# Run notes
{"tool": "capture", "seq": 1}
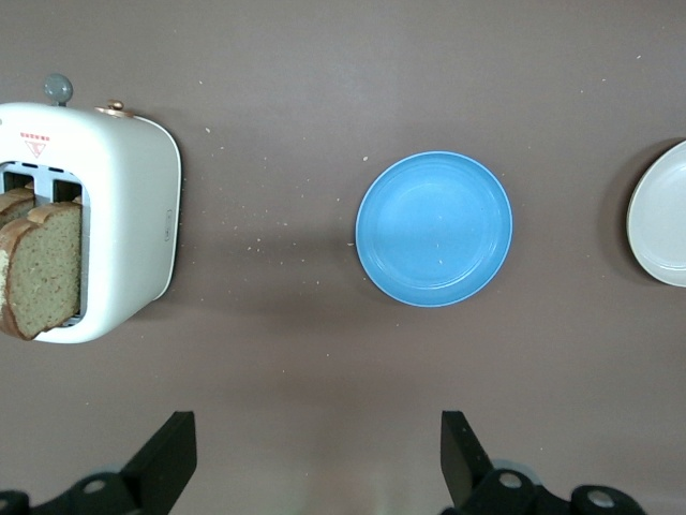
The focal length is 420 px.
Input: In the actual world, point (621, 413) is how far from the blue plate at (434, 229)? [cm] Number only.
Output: 41.1
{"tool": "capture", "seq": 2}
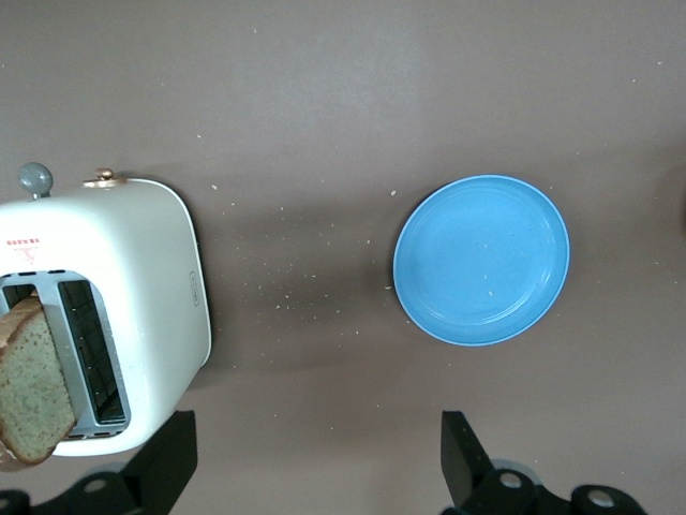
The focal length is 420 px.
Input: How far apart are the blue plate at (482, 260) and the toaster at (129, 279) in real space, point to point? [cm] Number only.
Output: 36.4
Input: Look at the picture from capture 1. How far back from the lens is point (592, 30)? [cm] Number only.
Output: 49.1
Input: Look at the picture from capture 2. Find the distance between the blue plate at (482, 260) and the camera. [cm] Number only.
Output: 48.0
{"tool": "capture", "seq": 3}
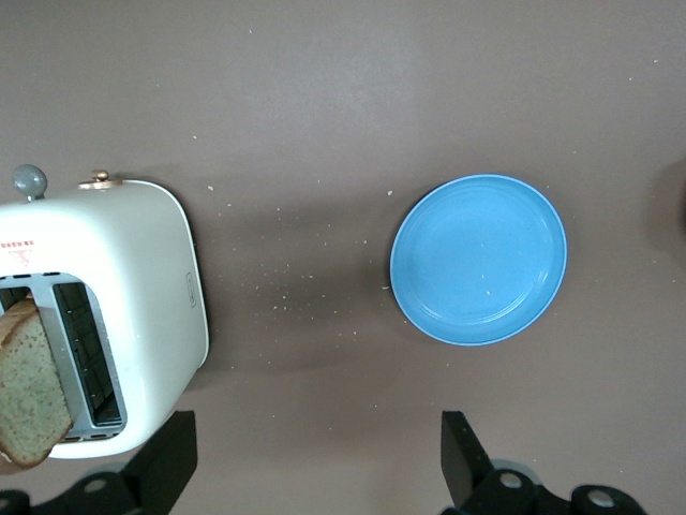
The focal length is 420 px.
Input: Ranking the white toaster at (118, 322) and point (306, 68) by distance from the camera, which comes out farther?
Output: point (306, 68)
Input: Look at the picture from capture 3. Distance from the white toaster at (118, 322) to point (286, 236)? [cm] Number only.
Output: 20.1
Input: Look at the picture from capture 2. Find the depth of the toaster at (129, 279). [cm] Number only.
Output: 32.8
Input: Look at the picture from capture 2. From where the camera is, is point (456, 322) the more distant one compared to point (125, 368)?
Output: Yep.
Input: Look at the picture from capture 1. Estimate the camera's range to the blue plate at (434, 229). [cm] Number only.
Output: 54.0
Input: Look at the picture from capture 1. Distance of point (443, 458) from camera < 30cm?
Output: Yep.
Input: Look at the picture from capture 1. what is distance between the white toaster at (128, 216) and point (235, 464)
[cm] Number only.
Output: 42.5
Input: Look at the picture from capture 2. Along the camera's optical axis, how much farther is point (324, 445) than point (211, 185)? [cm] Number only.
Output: 9.6
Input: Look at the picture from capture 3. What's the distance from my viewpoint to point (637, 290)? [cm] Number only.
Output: 50.0
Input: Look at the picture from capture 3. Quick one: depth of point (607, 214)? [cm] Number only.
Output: 47.4
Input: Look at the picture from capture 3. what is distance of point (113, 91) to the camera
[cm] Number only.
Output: 42.6
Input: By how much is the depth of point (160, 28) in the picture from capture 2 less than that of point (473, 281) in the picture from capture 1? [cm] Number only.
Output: 13.7
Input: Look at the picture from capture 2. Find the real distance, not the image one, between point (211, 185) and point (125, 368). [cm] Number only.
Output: 21.2
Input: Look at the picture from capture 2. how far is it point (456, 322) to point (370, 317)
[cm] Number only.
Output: 10.2
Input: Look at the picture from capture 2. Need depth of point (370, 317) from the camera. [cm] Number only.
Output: 50.3
